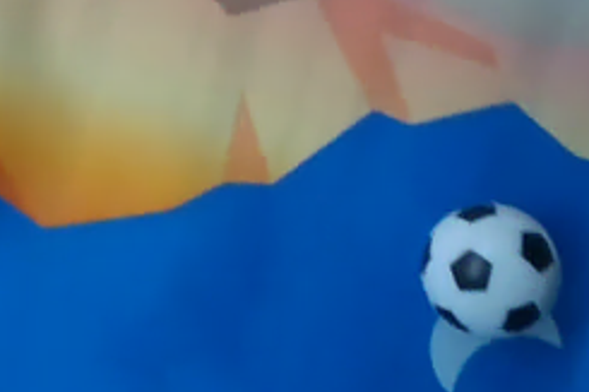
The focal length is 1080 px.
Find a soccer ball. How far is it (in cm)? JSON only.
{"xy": [494, 260], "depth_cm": 27.6}
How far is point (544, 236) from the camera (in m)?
0.284
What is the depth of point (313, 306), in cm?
31.0
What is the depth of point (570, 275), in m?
0.308
